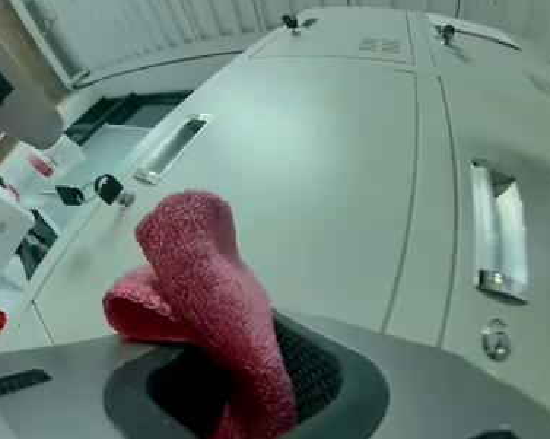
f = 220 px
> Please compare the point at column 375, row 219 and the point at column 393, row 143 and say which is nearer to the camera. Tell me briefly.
The point at column 375, row 219 is nearer the lens.
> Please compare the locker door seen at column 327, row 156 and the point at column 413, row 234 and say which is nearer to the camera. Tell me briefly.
The point at column 413, row 234 is nearer the lens.
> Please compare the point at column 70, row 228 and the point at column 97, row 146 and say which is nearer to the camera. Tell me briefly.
The point at column 70, row 228 is nearer the lens.
